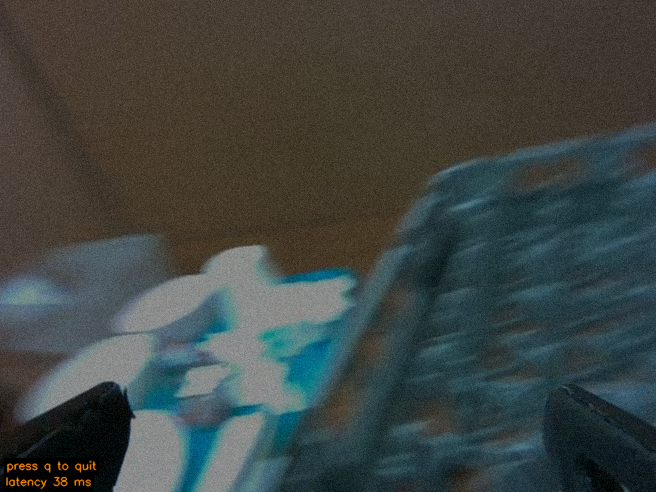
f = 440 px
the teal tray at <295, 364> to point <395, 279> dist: 15.3 cm
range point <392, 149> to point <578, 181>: 28.5 cm
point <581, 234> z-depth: 38.1 cm
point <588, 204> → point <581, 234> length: 3.3 cm
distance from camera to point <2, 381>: 62.7 cm
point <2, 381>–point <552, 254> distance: 72.2 cm
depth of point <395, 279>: 32.8 cm
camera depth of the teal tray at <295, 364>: 42.4 cm
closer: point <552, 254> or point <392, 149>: Point <552, 254>
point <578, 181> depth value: 39.6 cm
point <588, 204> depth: 39.3 cm
